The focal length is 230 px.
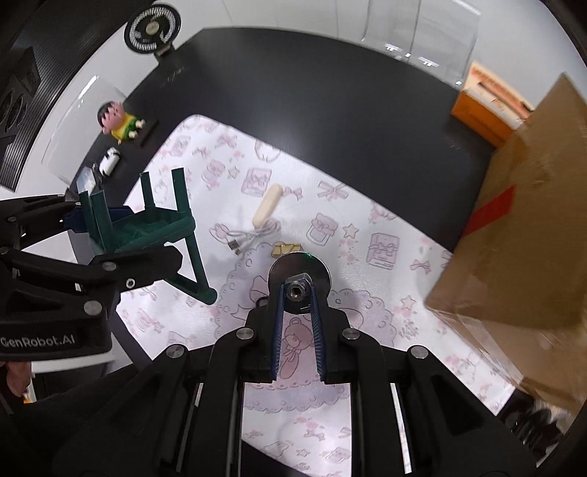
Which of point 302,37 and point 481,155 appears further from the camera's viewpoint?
point 302,37

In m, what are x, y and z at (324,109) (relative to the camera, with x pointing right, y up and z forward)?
(0.048, 0.193, 0.317)

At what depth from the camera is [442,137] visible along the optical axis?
275 millimetres

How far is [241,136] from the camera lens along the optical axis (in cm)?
33.0

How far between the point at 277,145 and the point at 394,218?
7.61 inches

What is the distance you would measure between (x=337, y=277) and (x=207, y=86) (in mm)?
450

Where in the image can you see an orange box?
[484,106]

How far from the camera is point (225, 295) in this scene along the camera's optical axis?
279mm

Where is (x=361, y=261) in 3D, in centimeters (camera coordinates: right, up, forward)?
(8.0, -3.4, 26.1)

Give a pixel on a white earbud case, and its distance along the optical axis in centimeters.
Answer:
(109, 163), 36.3 centimeters

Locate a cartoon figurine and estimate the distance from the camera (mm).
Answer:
(117, 121), 349 mm

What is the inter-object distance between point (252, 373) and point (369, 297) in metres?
0.214

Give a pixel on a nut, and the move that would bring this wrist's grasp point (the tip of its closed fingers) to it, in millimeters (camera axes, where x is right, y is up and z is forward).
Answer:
(296, 284), offset (0, 8, -6)

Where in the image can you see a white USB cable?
(253,239)

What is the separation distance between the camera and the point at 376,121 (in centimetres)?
29.8

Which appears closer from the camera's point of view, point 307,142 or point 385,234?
point 385,234

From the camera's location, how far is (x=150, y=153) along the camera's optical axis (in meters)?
0.366

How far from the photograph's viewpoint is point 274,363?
0.070m

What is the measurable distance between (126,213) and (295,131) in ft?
0.853

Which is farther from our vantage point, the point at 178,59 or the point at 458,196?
the point at 178,59

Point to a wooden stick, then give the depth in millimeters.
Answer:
[267, 205], 292 millimeters

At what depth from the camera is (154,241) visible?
110 millimetres

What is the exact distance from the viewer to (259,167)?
31.1 cm
